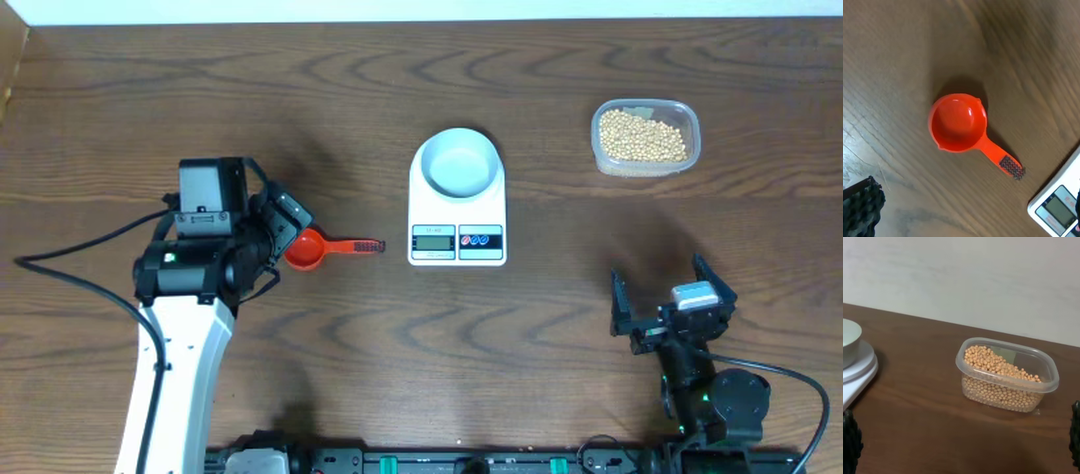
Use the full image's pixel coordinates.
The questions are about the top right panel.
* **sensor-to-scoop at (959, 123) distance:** 10.0 inches.
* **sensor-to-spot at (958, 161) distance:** 10.5 inches.
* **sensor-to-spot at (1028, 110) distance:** 11.1 inches.
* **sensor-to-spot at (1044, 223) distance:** 11.4 inches.
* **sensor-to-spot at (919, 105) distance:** 9.8 inches.
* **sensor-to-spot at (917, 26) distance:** 9.5 inches.
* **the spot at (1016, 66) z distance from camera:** 10.7 inches.
